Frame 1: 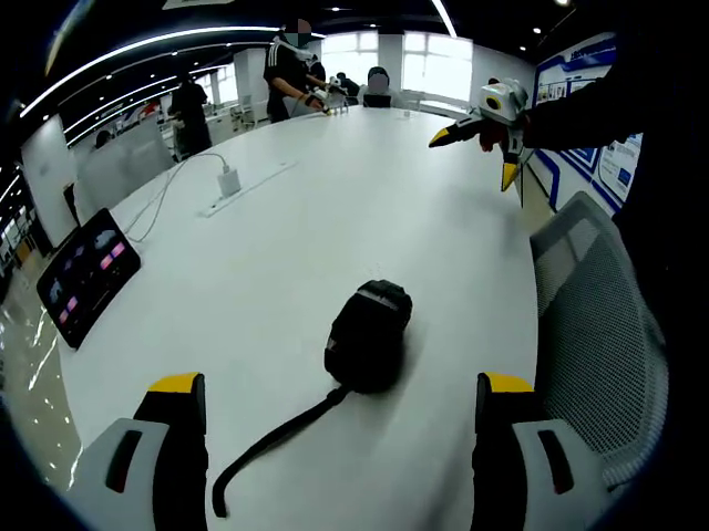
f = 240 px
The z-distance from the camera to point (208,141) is 2196 millimetres.
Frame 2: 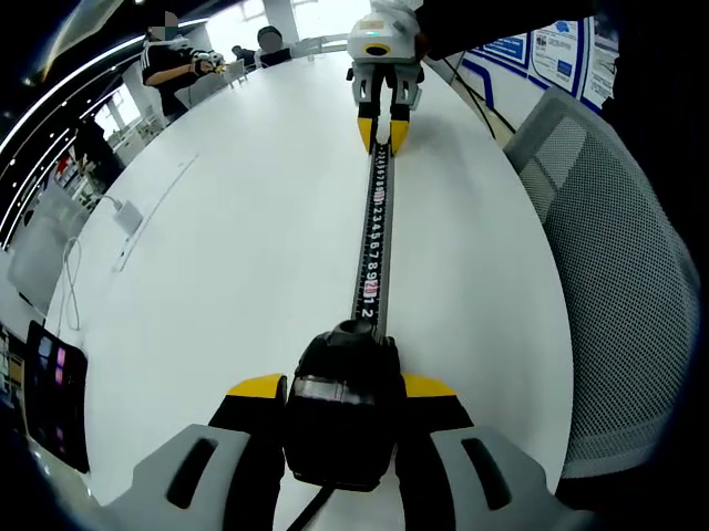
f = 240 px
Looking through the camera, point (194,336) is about 183 millimetres away.
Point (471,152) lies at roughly 279 millimetres from the camera.
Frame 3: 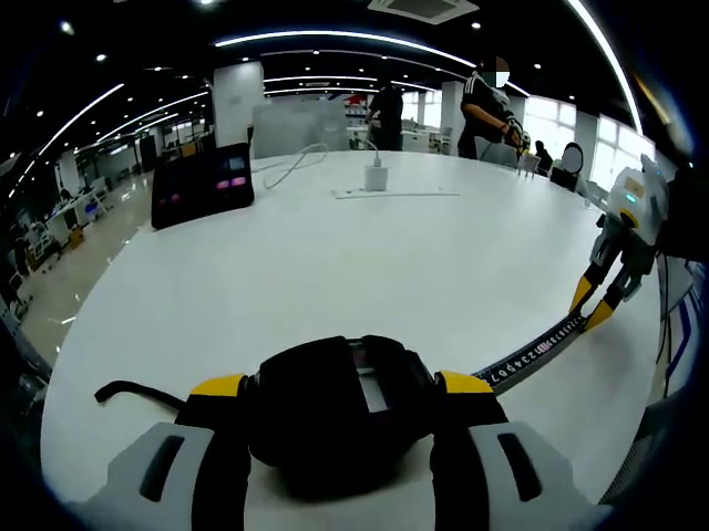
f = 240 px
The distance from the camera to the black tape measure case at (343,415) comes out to 67 millimetres.
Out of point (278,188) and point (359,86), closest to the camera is point (278,188).
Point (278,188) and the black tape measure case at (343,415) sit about 539 millimetres from each other.
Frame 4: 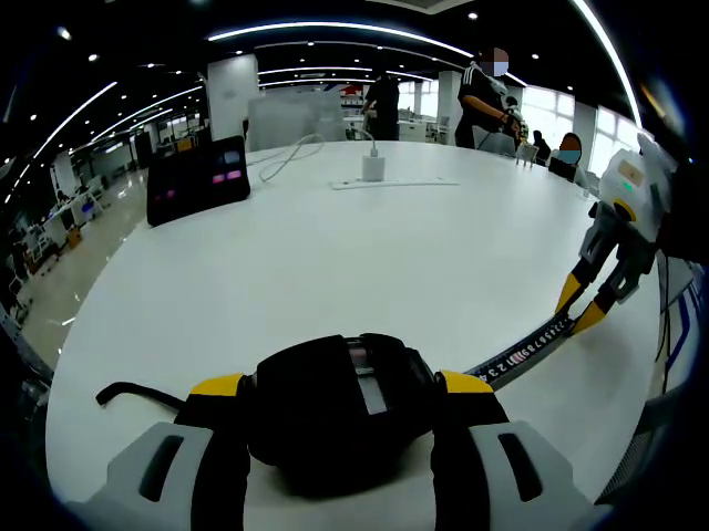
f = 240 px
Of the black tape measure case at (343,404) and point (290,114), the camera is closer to the black tape measure case at (343,404).
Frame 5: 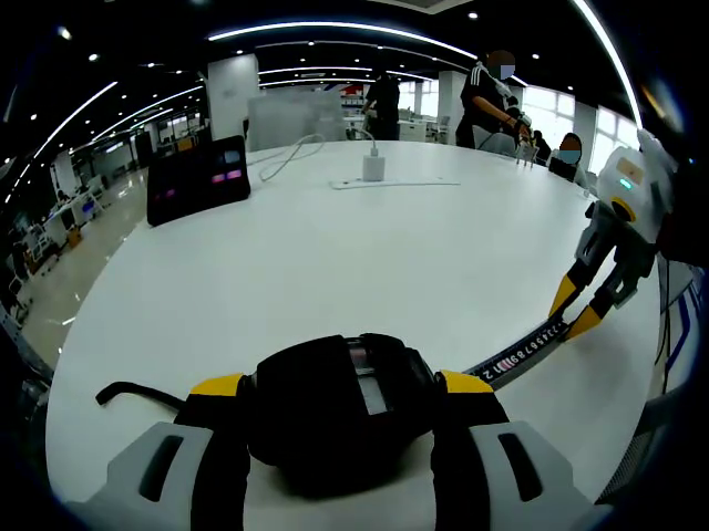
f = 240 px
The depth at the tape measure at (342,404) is 68 millimetres.
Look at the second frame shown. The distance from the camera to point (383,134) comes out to 315 millimetres.
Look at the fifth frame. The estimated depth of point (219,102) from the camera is 2926 millimetres.
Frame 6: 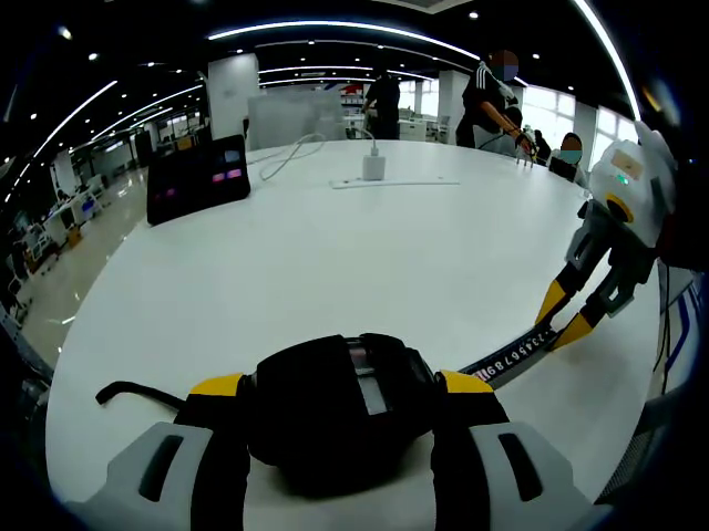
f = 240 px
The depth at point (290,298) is 216 millimetres.
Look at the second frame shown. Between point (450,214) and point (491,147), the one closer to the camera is point (450,214).
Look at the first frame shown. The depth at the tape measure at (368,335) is 151 millimetres.
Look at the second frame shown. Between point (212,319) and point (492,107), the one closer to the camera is point (212,319).
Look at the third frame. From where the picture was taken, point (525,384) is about 139 millimetres away.
